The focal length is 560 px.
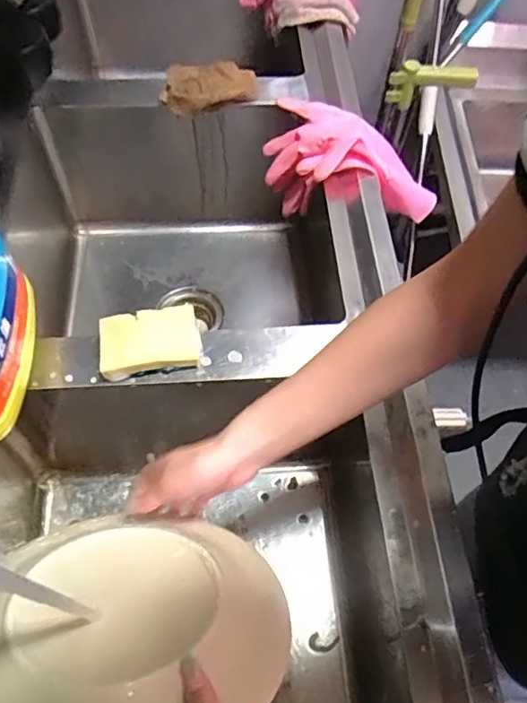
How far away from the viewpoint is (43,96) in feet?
2.891

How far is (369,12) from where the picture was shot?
133.9 centimetres

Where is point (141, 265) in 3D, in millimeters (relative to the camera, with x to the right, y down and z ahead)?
(-220, -153, 1023)

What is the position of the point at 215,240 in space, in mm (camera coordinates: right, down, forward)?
(-88, -204, 1053)

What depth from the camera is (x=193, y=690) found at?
355 mm

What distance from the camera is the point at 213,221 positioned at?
107.2 cm

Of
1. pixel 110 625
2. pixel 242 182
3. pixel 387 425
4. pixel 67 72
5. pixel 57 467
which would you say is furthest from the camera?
pixel 67 72

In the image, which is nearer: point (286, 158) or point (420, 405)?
point (420, 405)

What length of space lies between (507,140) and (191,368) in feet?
4.060

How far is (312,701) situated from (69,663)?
41.7 cm

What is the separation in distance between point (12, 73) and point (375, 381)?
0.741m

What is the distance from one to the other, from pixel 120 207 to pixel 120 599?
77.4 centimetres

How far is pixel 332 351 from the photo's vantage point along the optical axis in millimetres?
462

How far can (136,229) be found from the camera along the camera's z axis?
3.459 feet

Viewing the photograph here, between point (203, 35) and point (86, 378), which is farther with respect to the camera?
point (203, 35)

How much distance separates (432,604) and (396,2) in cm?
138.9

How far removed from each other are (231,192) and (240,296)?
0.639 feet

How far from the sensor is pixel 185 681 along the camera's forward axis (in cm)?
36.3

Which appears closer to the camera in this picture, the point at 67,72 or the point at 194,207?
the point at 194,207

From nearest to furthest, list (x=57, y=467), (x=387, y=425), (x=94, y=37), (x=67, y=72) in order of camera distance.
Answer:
(x=387, y=425)
(x=57, y=467)
(x=94, y=37)
(x=67, y=72)

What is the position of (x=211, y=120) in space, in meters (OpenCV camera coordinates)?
(-0.084, -0.371, 0.922)

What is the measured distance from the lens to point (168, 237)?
3.459 feet

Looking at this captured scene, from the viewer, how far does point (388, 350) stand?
0.444m
